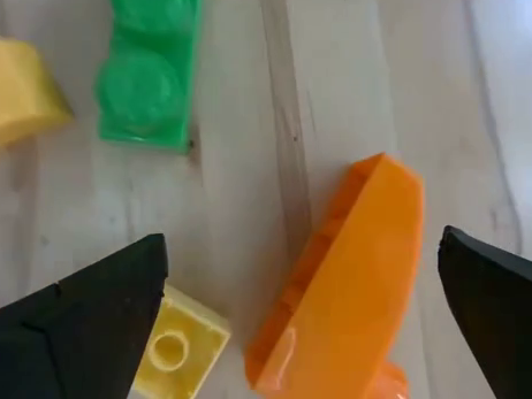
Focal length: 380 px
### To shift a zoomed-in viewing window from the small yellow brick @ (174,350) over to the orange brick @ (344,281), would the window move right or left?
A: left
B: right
B

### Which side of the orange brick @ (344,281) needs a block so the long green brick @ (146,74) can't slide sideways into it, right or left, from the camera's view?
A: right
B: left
B

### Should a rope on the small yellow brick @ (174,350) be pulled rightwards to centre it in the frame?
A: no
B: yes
B

